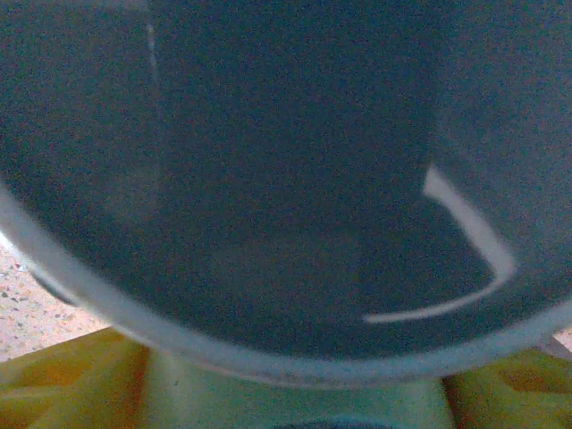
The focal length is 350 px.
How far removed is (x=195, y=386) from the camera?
2.37 inches

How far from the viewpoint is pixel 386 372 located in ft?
0.115

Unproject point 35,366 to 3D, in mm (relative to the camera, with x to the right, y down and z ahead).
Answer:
(-51, 31, 70)

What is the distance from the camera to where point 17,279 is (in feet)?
0.484

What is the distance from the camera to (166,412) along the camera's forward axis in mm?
61

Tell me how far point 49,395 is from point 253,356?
0.046 metres

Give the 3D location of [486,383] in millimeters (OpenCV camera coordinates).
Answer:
(39, 33, 66)

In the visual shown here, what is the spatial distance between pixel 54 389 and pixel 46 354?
16 millimetres

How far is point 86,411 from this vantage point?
6.4cm

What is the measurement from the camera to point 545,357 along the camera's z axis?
0.070 metres

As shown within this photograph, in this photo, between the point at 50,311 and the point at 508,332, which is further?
the point at 50,311

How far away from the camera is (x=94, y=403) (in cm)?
6.6

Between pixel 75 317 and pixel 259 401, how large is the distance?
0.448ft

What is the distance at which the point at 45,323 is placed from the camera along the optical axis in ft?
0.509

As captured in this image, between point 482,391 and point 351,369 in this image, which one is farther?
point 482,391

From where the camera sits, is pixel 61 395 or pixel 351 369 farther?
pixel 61 395

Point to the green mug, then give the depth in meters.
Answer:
(295, 394), 0.054 meters
